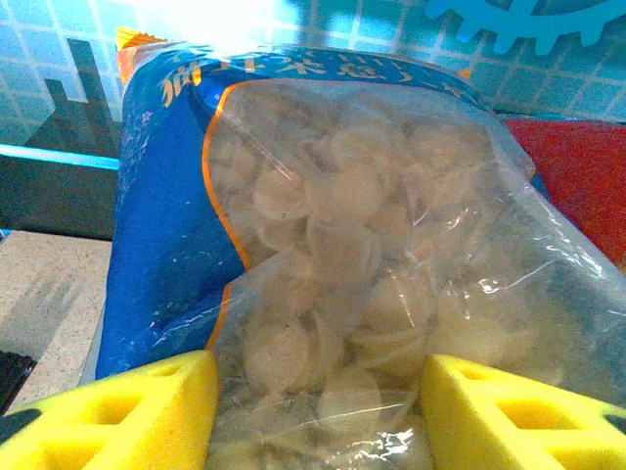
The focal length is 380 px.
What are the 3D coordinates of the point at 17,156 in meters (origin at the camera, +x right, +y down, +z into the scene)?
(-0.354, -0.094, 0.451)

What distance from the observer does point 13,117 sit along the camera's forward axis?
0.41 m

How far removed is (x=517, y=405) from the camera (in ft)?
0.23

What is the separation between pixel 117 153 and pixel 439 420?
0.46 m

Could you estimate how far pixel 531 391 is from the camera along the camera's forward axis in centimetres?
6.9

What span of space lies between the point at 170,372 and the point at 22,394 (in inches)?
18.42

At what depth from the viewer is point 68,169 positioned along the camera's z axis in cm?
46.5

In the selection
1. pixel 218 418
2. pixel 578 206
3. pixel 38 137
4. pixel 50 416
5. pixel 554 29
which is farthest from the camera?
pixel 38 137

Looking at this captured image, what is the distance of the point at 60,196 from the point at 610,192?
57.4 centimetres

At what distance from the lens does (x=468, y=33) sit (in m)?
0.33

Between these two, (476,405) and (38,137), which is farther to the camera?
(38,137)

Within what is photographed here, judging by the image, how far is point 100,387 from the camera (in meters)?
0.07

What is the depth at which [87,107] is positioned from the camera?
39.8 cm

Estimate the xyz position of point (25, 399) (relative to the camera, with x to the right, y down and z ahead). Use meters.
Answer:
(-0.315, 0.181, 0.414)

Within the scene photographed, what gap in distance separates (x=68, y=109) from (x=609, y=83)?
1.769ft

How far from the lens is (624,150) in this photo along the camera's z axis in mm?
159

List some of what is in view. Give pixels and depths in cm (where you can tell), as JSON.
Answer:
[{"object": "blue-yellow bag", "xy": [333, 235]}, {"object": "red bag", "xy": [577, 186], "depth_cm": 15.9}]

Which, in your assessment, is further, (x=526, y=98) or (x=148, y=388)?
(x=526, y=98)
